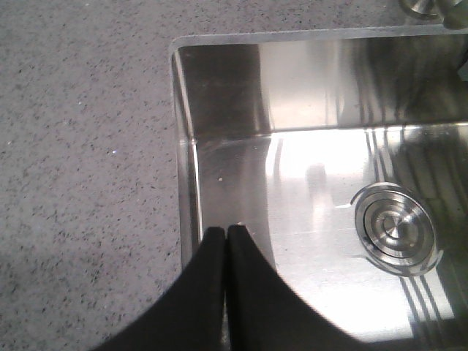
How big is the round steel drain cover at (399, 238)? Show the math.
True span ≈ 13.0 cm
Edges: (375, 184), (414, 272)
Apparent span = √((414 - 375)² + (272 - 184)²) = 96 px
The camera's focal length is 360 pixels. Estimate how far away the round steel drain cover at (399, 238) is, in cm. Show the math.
Distance = focal length × true span / apparent span = 360 × 13.0 / 96 = 48.8 cm
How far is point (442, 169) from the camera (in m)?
0.56
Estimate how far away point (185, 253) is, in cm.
27.9
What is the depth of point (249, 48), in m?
0.41
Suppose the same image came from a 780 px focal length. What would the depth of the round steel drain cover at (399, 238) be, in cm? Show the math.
Distance = focal length × true span / apparent span = 780 × 13.0 / 96 = 105.6 cm
